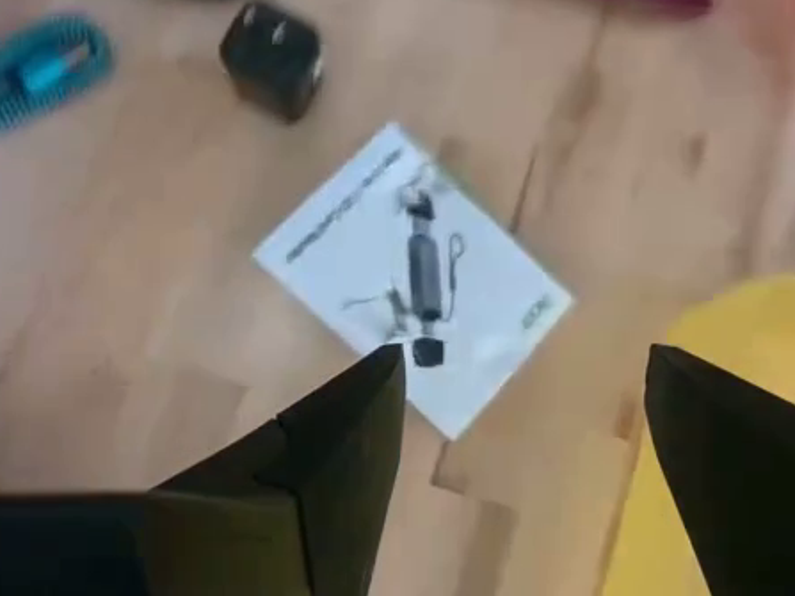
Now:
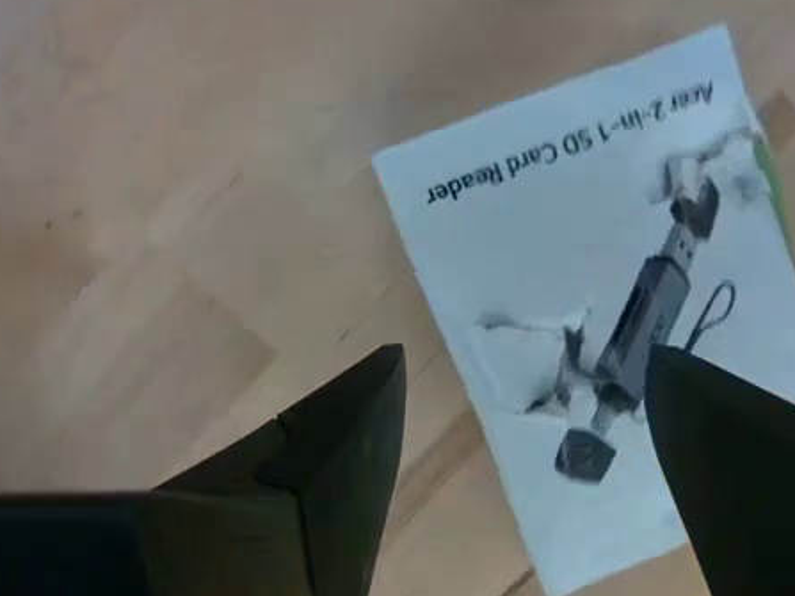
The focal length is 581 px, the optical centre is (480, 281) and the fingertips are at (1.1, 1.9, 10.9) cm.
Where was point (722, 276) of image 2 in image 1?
[451, 231]
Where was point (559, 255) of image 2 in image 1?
[365, 258]
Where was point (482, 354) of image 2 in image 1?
[350, 323]
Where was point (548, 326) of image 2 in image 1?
[377, 294]
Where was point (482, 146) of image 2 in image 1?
[303, 224]
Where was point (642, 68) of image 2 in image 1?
[363, 156]
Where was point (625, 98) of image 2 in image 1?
[359, 174]
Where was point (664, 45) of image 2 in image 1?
[368, 142]
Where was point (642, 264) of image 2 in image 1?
[407, 243]
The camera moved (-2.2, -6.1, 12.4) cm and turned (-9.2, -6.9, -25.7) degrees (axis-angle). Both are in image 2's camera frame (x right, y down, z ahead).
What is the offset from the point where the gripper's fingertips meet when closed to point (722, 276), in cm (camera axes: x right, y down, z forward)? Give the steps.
Match in image 1: (451, 231)
Lens distortion: small
Without the rotation = (451, 231) rotated by (9.2, 6.9, 25.7) degrees = (565, 145)
Disparity in x = 565 − 722 = -157 px
Pixels from centre = 565 − 480 = 85 px
Depth = (focal length × move right − pixels from centre × move ahead) ÷ disparity = (581 × (-2.2) − 85 × 12.4) ÷ (-157) = (-1278.2 − 1054) ÷ (-157) = -2332.2 ÷ (-157) = 14.9 cm
Right of the camera = (x − centre x) × depth ÷ focal length = (722 − 480) × 14.9 ÷ 581 = 6.2 cm
Down from the camera = (y − centre y) × depth ÷ focal length = (276 − 281) × 14.9 ÷ 581 = -0.1 cm
From the fingertips = (right, down, depth) − fingertips = (6.2, -0.1, 14.9) − (1.1, 1.9, 10.9) = (5.1, -2.0, 4.0) cm
Between the fingers? no
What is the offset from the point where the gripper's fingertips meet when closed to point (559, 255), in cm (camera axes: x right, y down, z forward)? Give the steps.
Match in image 1: (365, 258)
Lens distortion: small
Without the rotation = (365, 258) rotated by (9.2, 6.9, 25.7) degrees = (474, 134)
Disparity in y = 134 − 255 = -121 px
Pixels from centre = 134 − 281 = -147 px
Depth = (focal length × move down − pixels from centre × move ahead) ÷ disparity = (581 × (-6.1) − (-147) × 12.4) ÷ (-121) = (-3544.1 − (-1822.8)) ÷ (-121) = -1721.3 ÷ (-121) = 14.2 cm
Right of the camera = (x − centre x) × depth ÷ focal length = (559 − 480) × 14.2 ÷ 581 = 1.9 cm
Down from the camera = (y − centre y) × depth ÷ focal length = (255 − 281) × 14.2 ÷ 581 = -0.6 cm
From the fingertips = (right, down, depth) − fingertips = (1.9, -0.6, 14.2) − (1.1, 1.9, 10.9) = (0.8, -2.5, 3.3) cm
Between the fingers? no
